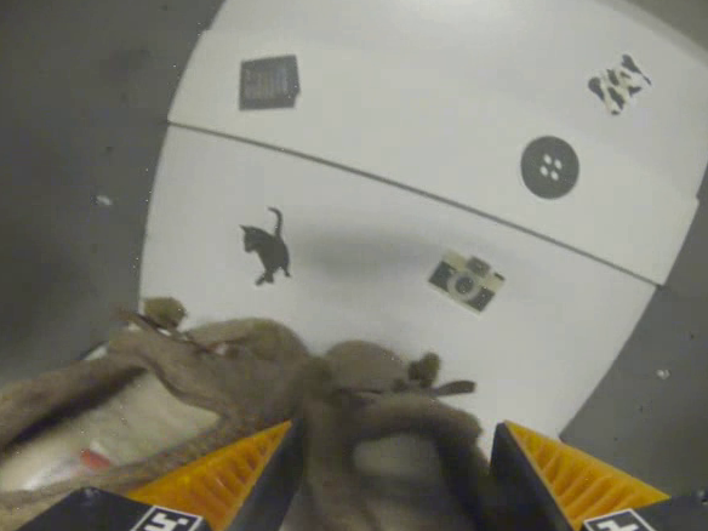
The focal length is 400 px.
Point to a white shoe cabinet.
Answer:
(441,67)

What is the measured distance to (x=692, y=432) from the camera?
133mm

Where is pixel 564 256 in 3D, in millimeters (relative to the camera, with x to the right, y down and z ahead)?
(127, -8, 217)

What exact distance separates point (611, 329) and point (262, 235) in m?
0.240

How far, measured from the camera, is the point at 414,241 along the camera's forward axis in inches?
8.93

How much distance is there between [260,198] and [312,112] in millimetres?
66

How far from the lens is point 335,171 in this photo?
0.726 feet

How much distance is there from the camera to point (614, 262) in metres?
0.214

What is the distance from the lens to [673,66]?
173 millimetres

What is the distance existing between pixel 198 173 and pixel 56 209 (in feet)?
0.320

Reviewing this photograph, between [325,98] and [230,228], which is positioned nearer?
[325,98]

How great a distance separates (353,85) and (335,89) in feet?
0.035

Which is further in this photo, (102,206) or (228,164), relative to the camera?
(228,164)

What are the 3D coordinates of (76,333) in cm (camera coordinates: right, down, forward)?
(-17.2, 4.4, 19.8)

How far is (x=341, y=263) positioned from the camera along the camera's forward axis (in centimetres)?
23.6

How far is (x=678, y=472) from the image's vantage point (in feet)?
0.418

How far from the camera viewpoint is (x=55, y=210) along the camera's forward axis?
0.153m
